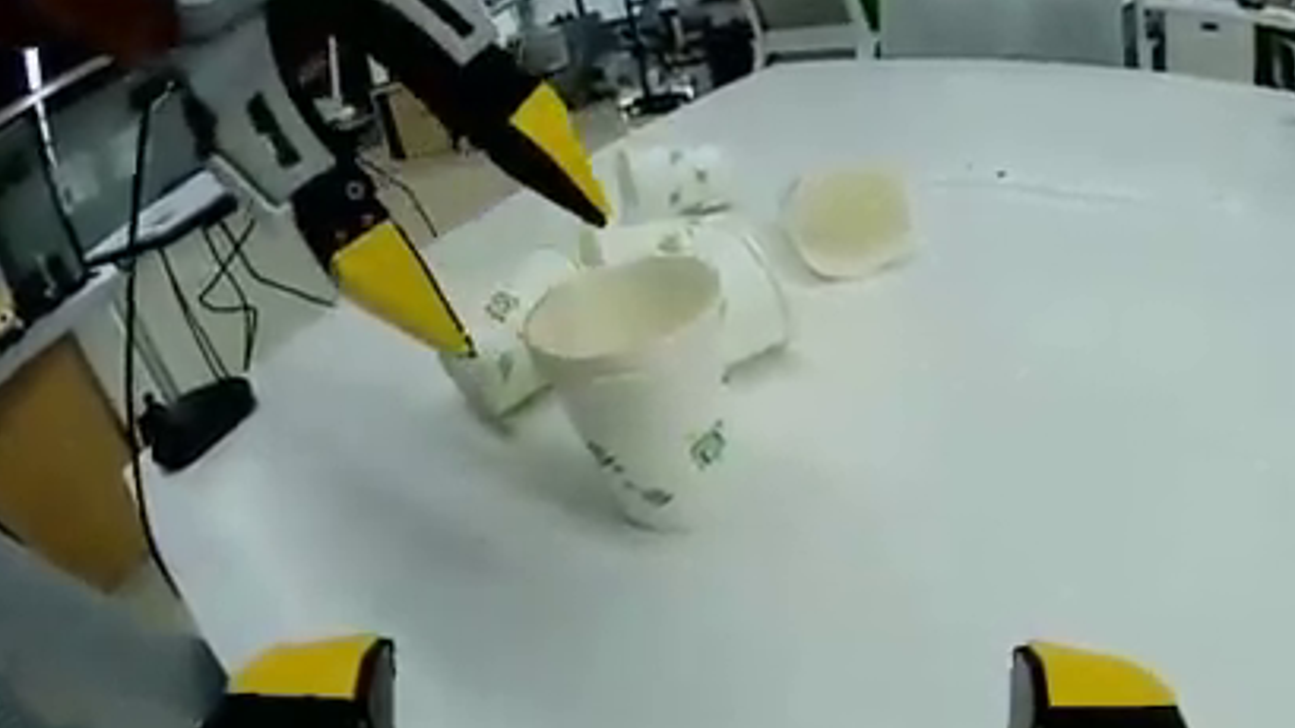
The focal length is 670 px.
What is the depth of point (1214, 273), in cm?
33.9
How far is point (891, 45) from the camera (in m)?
1.10
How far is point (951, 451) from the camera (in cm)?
27.0
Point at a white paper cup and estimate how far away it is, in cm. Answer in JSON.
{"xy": [653, 400], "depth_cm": 22.5}
